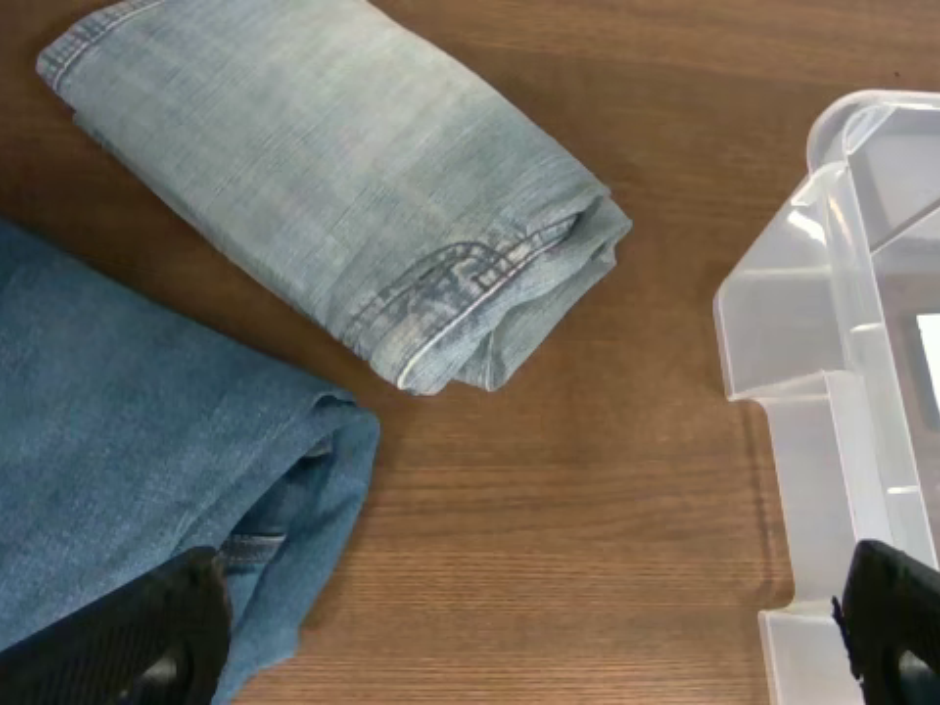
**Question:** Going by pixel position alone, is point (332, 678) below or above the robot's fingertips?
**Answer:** below

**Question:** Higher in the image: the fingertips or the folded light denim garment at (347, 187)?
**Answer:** the folded light denim garment at (347, 187)

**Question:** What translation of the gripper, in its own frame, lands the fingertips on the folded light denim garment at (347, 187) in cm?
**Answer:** left 8.8, up 1.3 and forward 22.2

